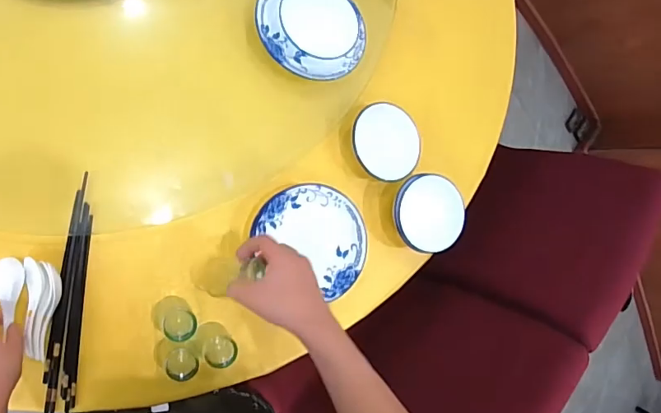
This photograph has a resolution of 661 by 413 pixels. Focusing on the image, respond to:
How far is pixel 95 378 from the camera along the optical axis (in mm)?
594

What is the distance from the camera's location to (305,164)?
71.8 centimetres

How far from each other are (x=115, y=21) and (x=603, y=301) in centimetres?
83.9

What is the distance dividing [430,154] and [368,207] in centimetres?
13.8

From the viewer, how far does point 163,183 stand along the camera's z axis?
2.081 ft

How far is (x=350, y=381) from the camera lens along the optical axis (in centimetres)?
48.7

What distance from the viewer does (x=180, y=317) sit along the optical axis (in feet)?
1.986

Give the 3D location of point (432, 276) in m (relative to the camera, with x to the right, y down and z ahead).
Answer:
(0.183, 0.116, 0.891)

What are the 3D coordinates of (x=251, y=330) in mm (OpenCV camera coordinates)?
(-109, 173, 688)

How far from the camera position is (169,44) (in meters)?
0.641

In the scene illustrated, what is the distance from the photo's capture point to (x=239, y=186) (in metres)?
0.675

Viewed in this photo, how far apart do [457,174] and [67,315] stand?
62.7cm

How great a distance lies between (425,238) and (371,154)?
140mm

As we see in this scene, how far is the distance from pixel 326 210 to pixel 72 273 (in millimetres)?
348

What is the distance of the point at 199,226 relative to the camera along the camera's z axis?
2.145 feet

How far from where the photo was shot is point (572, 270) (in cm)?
77.8

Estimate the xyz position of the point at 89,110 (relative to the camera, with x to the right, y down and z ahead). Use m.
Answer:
(-0.297, -0.133, 0.593)
